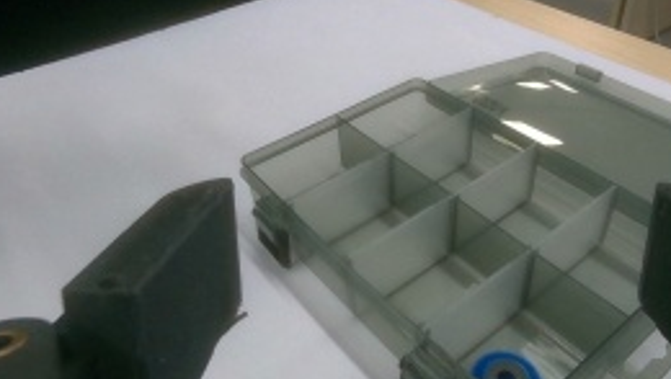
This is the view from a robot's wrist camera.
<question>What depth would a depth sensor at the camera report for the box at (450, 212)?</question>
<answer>27.1 cm</answer>
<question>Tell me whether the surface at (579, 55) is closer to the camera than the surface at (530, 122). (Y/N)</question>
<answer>N</answer>
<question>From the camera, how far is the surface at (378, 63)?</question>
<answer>46.2 cm</answer>
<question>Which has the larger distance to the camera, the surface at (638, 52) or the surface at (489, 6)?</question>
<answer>the surface at (489, 6)</answer>
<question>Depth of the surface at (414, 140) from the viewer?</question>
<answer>30.6 cm</answer>
